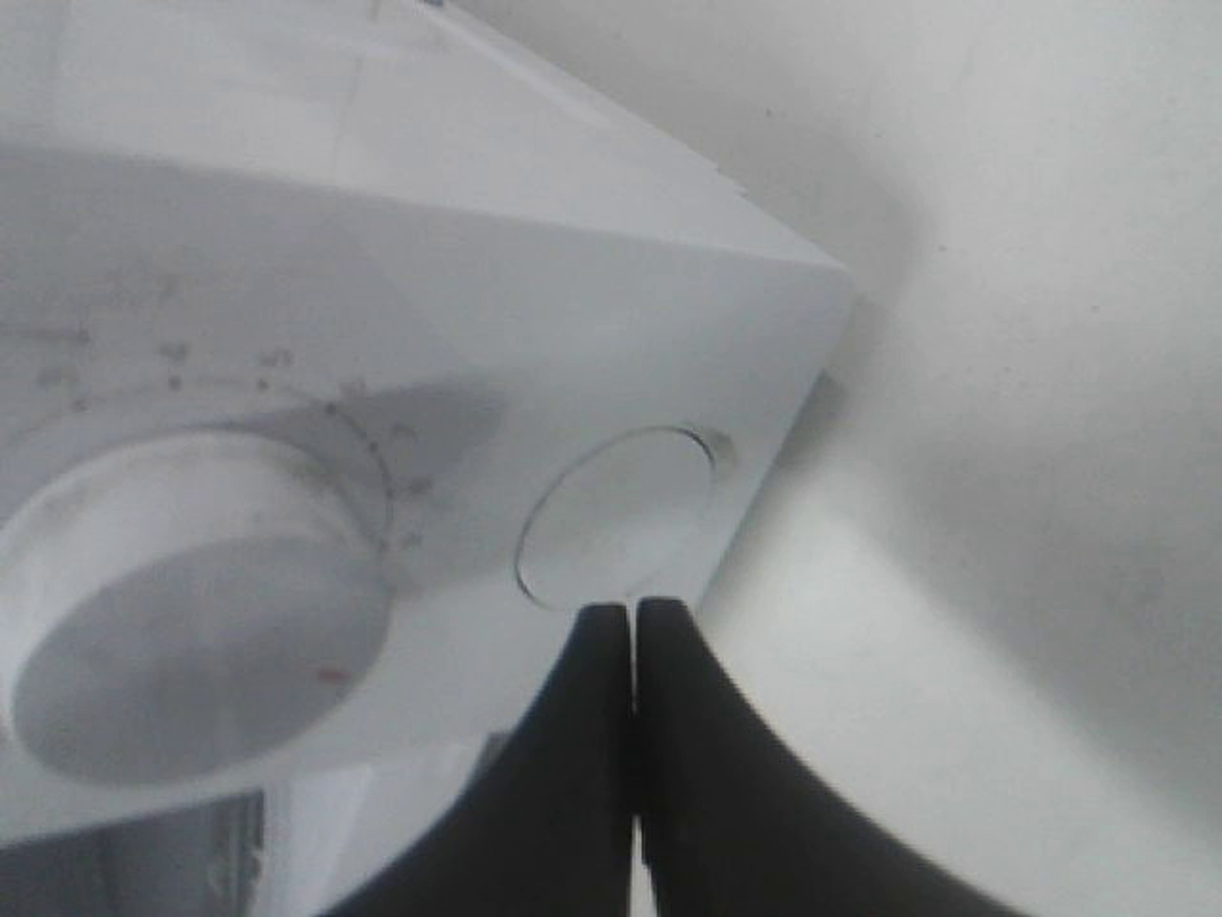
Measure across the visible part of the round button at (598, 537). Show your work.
Actual size ≈ 3.5 cm
Edges: (545, 606), (687, 426)
Apparent size = √((687 − 545)² + (606 − 426)²) = 229 px
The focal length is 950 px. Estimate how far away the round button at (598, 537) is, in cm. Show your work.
Distance = focal length × actual size / apparent size = 950 × 3.5 / 229 = 14.5 cm
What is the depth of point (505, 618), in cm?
14.2
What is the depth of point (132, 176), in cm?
8.1
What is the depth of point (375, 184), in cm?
9.7
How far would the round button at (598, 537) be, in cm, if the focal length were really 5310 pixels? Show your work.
Distance = focal length × actual size / apparent size = 5310 × 3.5 / 229 = 81.2 cm
